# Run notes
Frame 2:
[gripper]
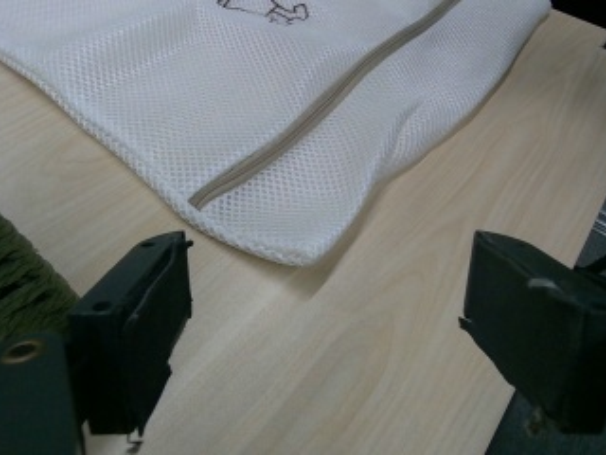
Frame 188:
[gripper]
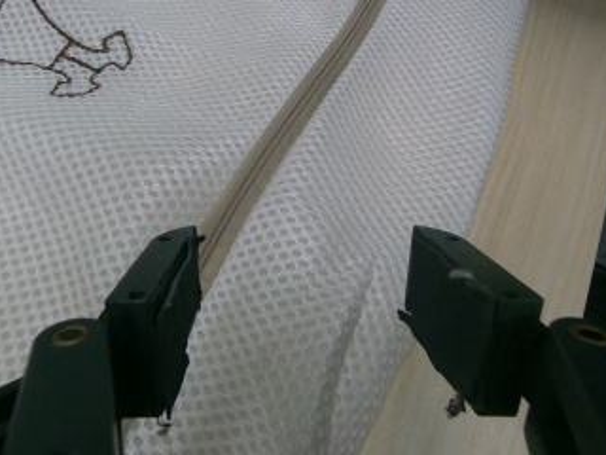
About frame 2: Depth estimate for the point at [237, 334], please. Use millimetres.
183 millimeters

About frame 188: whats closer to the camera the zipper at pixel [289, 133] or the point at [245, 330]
the point at [245, 330]

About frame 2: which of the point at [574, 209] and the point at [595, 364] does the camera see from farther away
the point at [574, 209]

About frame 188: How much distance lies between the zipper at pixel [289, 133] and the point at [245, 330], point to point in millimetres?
81 millimeters

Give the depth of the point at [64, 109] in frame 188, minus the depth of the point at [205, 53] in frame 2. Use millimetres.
-139 millimeters

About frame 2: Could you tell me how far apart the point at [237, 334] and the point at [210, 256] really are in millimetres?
44 millimeters

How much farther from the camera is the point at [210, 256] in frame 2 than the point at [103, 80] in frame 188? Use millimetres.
42 millimeters

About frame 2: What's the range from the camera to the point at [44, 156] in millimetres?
231 millimeters

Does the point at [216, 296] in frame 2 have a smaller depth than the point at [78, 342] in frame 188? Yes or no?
no

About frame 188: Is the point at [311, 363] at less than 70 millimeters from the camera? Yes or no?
no

